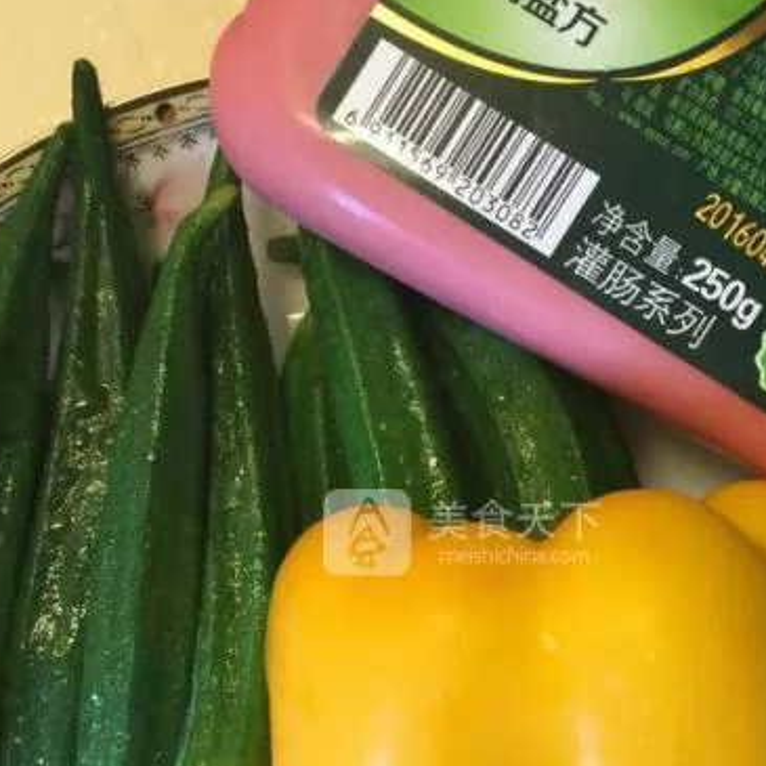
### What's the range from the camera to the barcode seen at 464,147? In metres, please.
0.304

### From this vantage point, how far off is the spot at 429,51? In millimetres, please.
305

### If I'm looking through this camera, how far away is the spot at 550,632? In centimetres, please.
28.6

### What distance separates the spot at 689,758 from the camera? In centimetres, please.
27.6

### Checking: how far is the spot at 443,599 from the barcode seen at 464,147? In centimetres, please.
6.4

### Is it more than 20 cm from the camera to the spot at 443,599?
yes

